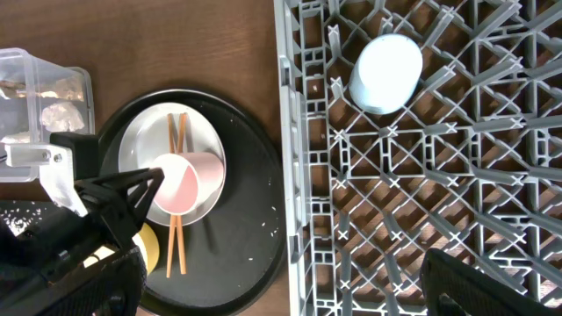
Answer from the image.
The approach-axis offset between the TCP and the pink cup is 25 cm.
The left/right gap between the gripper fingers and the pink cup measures 11 cm left.
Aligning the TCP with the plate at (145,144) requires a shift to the left.
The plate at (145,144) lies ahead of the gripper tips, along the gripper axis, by 35 cm.
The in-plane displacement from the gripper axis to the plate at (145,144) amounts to 22 cm left and 10 cm down.
